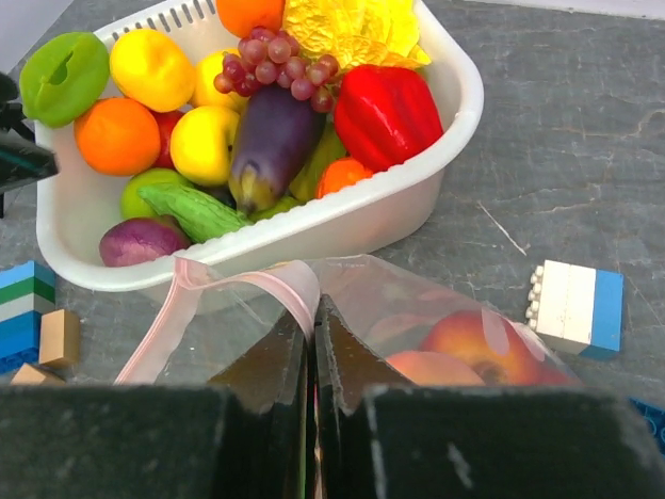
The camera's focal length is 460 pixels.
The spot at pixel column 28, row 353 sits 41.9 centimetres from the camera.
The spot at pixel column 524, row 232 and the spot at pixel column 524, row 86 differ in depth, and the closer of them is the spot at pixel column 524, row 232.
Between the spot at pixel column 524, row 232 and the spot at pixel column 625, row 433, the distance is 42.8 centimetres.
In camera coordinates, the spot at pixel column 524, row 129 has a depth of 48.1 centimetres.
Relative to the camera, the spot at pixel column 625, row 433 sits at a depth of 3.2 centimetres.
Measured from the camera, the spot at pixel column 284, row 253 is 33.7 centimetres away.
